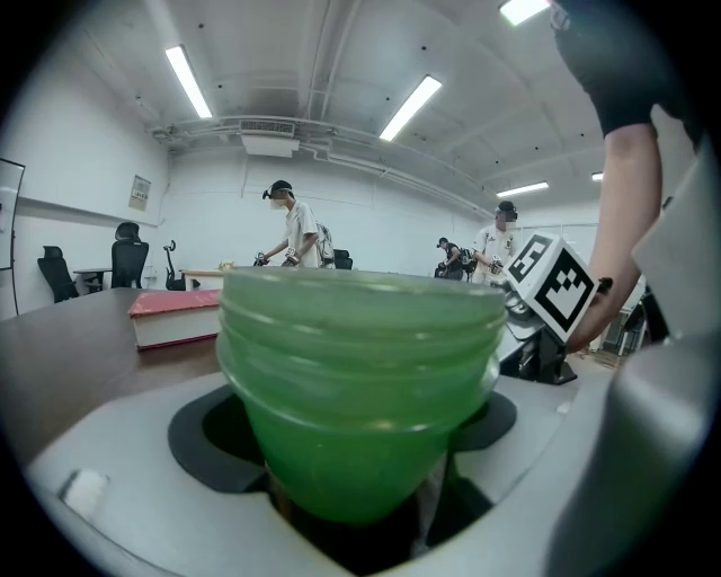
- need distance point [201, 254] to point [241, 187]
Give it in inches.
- Approximately 59.6 inches.
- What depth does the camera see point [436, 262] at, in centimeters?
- Approximately 426.9 centimeters.
